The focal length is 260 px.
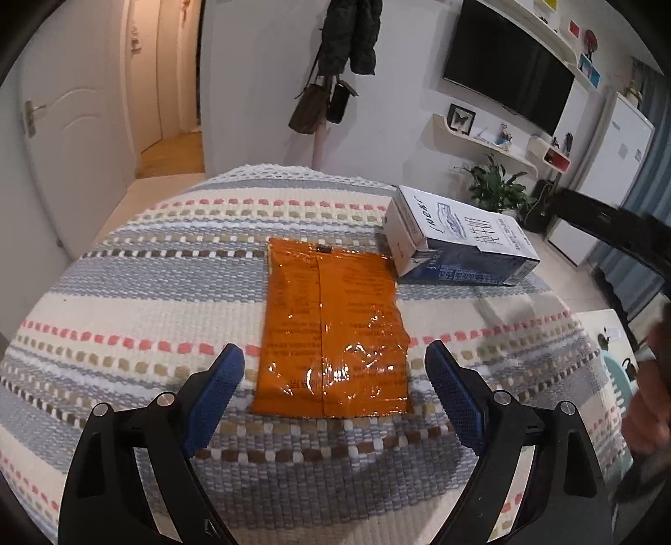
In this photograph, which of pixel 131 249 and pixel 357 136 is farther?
pixel 357 136

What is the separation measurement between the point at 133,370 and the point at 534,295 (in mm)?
325

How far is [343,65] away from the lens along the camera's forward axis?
75.5 centimetres

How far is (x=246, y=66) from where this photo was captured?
0.985m

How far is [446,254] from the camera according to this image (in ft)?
0.506

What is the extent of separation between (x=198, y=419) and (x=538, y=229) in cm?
270.4

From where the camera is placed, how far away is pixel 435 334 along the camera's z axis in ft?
0.507

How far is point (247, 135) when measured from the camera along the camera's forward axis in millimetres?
1312

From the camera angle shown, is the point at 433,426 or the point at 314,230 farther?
the point at 314,230

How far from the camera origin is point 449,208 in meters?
0.173

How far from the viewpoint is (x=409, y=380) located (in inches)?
5.19

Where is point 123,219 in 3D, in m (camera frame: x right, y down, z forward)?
(-1.389, -0.382, 1.233)

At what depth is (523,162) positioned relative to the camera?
1393mm

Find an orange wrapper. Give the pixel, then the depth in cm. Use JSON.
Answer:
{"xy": [334, 331], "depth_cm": 13.2}

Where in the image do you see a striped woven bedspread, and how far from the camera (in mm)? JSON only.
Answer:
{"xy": [139, 294], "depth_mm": 132}

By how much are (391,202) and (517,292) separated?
0.479 ft

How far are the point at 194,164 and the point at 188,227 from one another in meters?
2.091

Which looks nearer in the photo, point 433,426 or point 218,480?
point 218,480

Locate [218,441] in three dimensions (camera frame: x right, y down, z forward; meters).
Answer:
(-0.055, 0.076, 0.094)
